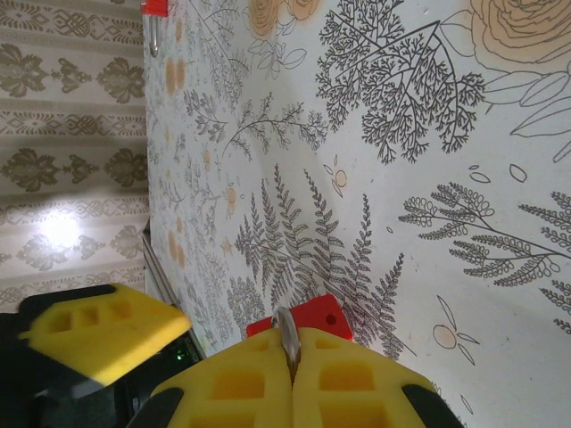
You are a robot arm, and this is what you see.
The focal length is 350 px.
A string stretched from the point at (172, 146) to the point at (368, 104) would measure 0.309 m.
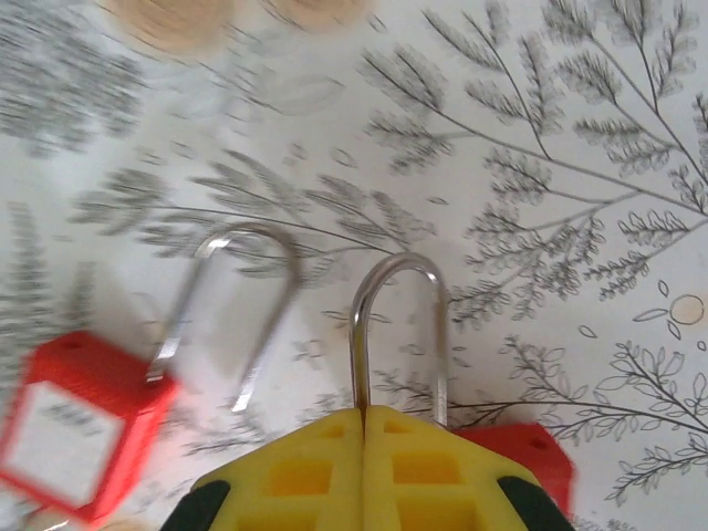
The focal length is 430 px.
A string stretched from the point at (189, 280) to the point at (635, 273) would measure 0.132 m.
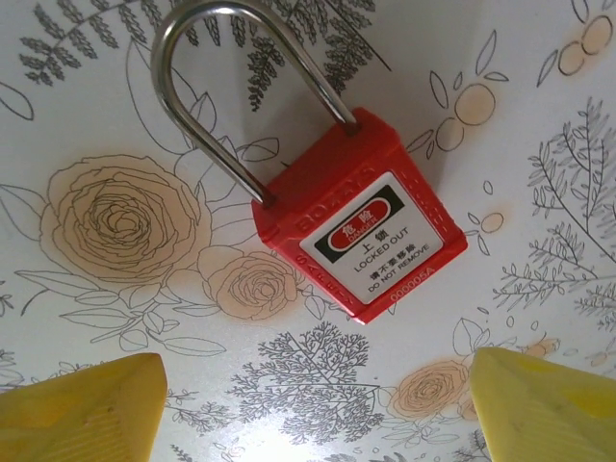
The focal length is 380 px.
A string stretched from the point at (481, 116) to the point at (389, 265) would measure 0.050 m.
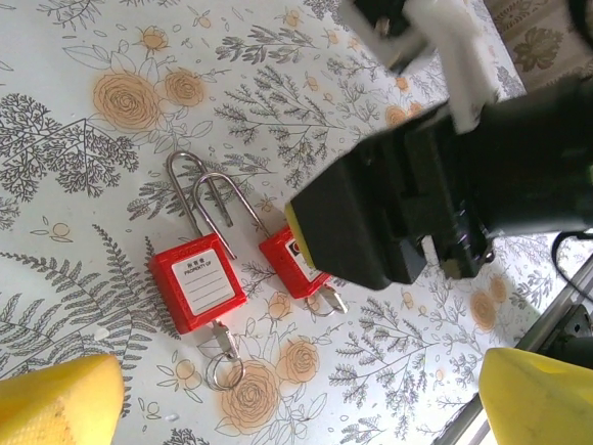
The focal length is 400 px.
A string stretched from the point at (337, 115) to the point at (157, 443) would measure 0.279 m.
